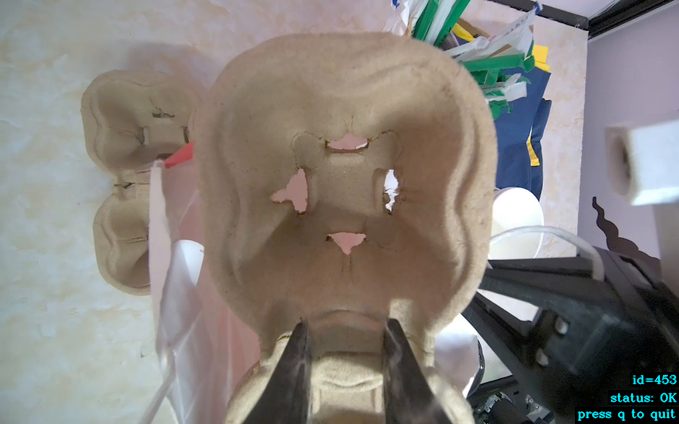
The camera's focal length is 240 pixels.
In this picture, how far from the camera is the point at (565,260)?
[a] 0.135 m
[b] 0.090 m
a
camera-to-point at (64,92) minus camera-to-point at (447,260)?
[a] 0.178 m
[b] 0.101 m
a
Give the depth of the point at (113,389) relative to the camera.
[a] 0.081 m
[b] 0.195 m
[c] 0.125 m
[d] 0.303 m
d
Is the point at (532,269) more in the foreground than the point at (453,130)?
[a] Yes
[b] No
b
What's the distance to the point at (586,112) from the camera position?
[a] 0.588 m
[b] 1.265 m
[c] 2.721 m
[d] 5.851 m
a
